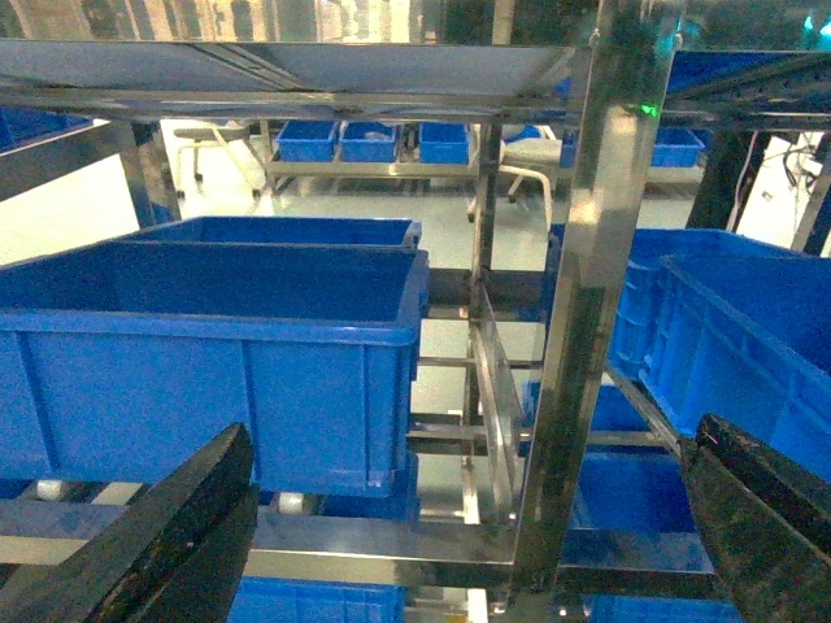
the blue tray at (143, 347) ahead of fingertips along the tool axis = 29.4 centimeters
the blue tray at (143, 347) left-right relation to gripper = left
